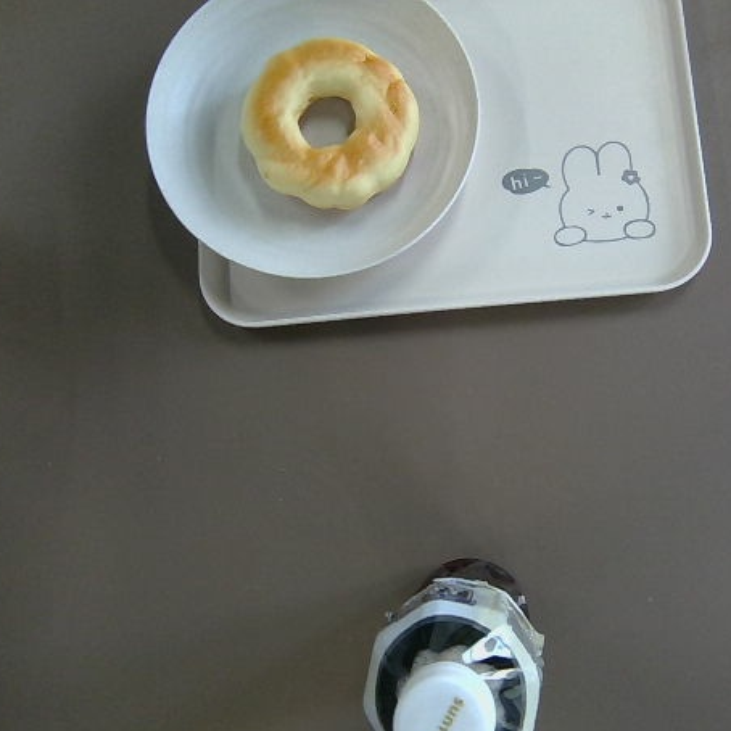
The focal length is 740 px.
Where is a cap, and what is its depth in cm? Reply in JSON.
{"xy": [445, 722], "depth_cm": 21.8}
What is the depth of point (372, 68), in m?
0.440
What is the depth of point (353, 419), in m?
0.448
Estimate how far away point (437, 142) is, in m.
0.461
